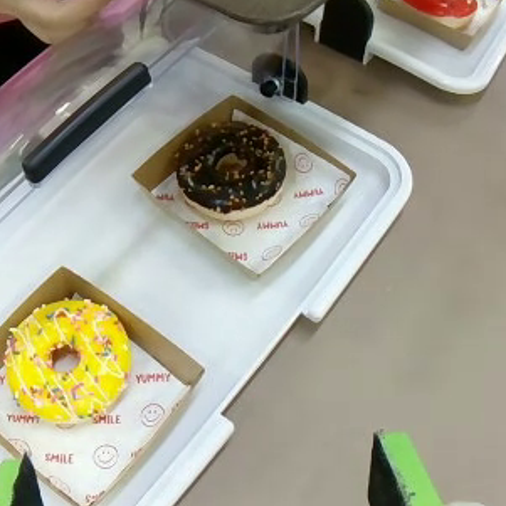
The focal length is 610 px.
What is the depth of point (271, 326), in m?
0.456
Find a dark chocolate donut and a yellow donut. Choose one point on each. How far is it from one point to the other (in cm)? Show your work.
Dark chocolate donut: at (231, 163), depth ≈ 50.5 cm
Yellow donut: at (84, 330), depth ≈ 43.3 cm
Gap across the image ≈ 17.3 cm
Depth gap = 50.5 − 43.3 = 7.2 cm
Distance = √(gap across the image² + depth gap²) = √(17.3² + 7.2²) = 18.7 cm
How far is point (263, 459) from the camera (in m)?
0.420
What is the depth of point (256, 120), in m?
0.540
